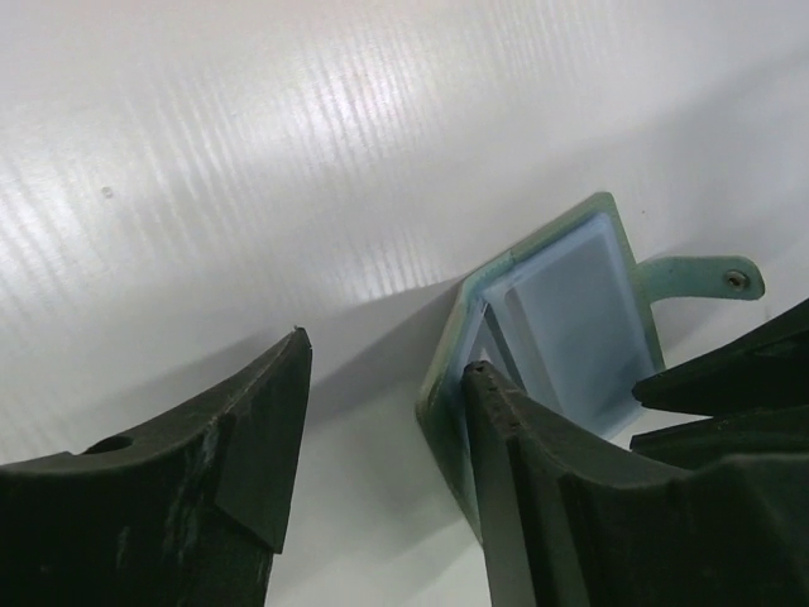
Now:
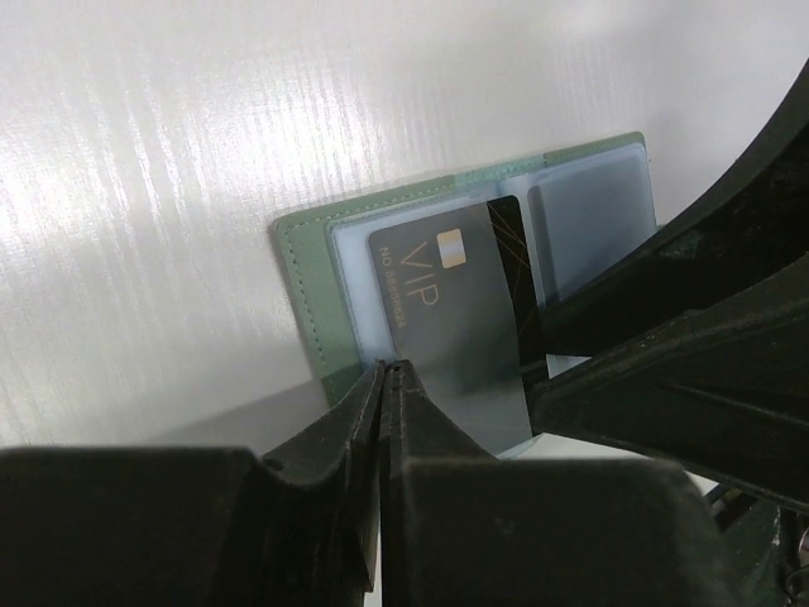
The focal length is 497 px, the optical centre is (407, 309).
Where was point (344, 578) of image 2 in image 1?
on the gripper
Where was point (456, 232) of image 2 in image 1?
moved
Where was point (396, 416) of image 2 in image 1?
on the gripper
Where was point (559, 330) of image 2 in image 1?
moved
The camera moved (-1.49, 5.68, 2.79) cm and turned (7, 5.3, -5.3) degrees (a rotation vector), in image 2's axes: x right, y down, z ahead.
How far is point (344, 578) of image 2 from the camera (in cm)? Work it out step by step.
Match in image 1: it moves with the camera, so can't triangulate
Estimated depth ≈ 9.2 cm
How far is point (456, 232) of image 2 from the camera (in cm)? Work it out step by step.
Match in image 1: it moved, so can't triangulate
Estimated depth ≈ 15.7 cm
